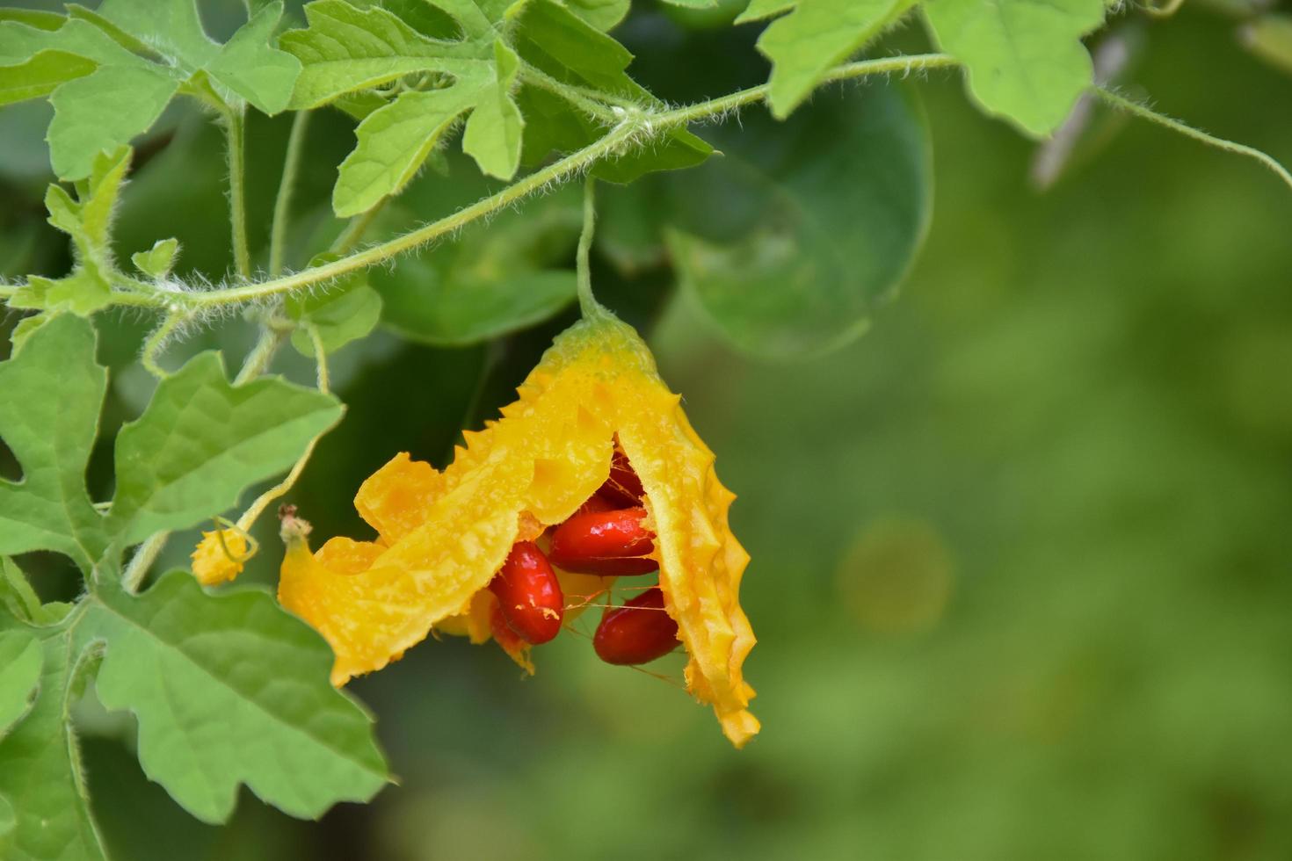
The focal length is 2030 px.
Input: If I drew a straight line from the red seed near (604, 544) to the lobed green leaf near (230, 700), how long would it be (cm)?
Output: About 6 cm, straight-line.
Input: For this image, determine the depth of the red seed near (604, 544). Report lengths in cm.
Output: 26 cm.
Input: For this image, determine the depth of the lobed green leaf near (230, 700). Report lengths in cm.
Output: That's 23 cm.
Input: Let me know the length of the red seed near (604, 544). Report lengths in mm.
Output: I make the red seed near (604, 544) about 13 mm.
